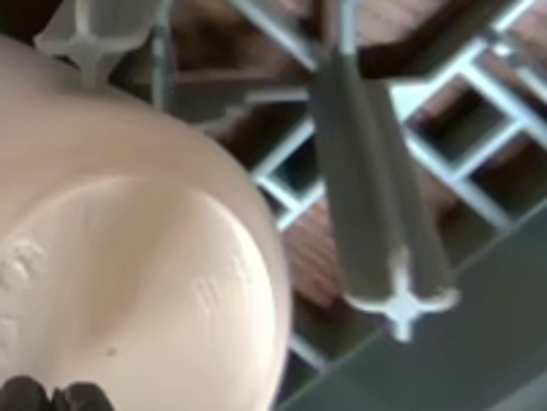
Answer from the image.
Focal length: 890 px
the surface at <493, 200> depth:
21.4 cm.
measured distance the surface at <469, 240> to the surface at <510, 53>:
4.3 cm.
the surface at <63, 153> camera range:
10.5 cm.
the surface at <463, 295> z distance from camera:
20.7 cm.
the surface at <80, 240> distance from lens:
10.3 cm.
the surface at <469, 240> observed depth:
21.5 cm.
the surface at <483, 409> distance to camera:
18.5 cm.
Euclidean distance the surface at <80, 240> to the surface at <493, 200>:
13.1 cm.
